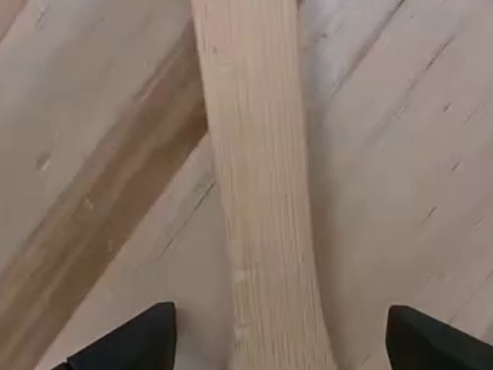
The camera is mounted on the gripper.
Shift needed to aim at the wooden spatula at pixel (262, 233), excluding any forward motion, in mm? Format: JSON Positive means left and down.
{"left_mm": 4, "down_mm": -24}
